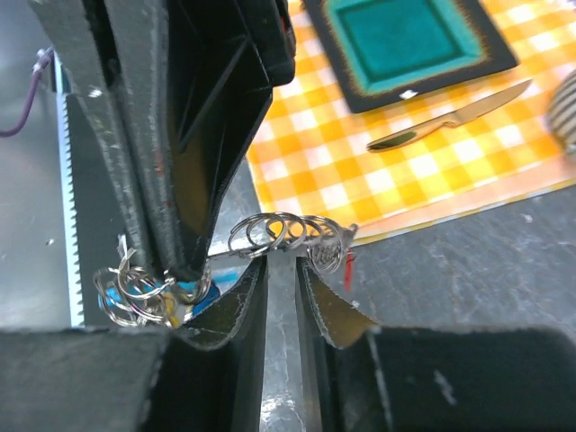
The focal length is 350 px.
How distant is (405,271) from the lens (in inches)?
13.91

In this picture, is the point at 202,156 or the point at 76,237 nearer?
the point at 202,156

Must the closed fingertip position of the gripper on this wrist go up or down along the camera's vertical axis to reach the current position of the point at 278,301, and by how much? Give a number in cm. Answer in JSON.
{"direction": "down", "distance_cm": 6.4}

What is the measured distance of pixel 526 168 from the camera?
37.5 centimetres

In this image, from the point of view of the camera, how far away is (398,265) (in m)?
0.36

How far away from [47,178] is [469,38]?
1.748ft

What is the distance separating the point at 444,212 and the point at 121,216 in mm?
349

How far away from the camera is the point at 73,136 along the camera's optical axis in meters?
0.43

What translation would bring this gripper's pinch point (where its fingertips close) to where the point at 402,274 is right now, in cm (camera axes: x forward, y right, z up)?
(20.4, 11.9, -3.8)

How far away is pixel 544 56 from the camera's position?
419mm

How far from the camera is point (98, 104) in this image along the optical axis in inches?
3.48

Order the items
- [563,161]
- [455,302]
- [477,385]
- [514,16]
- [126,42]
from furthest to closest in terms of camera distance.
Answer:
[514,16] > [563,161] > [455,302] > [126,42] > [477,385]

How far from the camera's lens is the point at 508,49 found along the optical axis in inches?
15.94

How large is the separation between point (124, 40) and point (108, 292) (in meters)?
0.33

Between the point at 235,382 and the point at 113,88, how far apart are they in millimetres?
77

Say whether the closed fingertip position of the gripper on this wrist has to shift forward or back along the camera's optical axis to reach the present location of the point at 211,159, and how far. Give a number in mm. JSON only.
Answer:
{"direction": "back", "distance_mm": 34}

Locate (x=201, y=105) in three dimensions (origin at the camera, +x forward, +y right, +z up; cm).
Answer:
(10.4, -2.5, 3.3)

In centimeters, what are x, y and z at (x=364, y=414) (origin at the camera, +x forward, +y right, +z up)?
(4.9, 1.1, -2.8)

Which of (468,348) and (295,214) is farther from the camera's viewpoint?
(295,214)

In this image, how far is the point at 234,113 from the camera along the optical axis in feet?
0.42

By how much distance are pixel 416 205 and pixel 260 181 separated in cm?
16.8

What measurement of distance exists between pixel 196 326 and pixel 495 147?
409 mm

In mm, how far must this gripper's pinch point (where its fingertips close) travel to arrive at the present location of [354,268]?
223

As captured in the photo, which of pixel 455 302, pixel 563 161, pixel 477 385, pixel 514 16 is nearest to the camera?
pixel 477 385

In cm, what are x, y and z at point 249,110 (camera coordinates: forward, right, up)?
(13.0, -1.4, 3.9)

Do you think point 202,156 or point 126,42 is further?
point 202,156

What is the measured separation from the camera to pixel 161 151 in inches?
3.50
